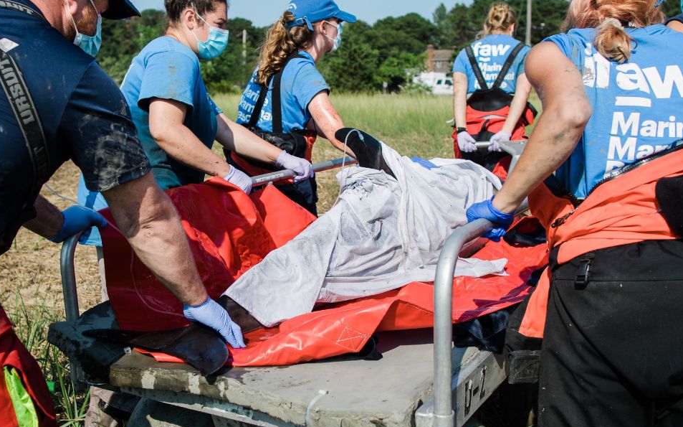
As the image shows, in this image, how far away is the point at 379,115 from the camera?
50.8 ft

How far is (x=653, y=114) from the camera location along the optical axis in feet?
6.89

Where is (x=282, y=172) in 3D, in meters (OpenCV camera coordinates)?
(-0.30, -0.20, 3.46)

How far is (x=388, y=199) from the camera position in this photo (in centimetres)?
300

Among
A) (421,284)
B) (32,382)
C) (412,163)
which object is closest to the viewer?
(32,382)

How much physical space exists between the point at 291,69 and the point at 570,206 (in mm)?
2129

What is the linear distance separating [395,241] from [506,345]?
32.8 inches

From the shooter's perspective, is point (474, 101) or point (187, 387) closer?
point (187, 387)

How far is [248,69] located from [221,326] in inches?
1195

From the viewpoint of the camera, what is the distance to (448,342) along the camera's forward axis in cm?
187

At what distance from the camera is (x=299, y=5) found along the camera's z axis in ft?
13.3

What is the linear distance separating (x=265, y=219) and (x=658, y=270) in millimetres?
1802

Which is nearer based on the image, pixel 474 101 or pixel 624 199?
pixel 624 199

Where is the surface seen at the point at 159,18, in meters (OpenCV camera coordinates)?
(-15.47, -16.52, 57.96)

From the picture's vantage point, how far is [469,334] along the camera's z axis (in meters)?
2.37

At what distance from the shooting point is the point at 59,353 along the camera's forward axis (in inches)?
142

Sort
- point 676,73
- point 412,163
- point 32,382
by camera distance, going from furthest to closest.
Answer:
1. point 412,163
2. point 676,73
3. point 32,382

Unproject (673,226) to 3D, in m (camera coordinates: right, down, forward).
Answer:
(0.90, 0.04, 1.96)

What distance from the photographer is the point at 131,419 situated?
244 centimetres

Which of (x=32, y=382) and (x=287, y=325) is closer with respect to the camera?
(x=32, y=382)

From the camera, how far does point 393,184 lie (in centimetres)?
311

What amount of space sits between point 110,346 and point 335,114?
2054mm

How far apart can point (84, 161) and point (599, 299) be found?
143 centimetres
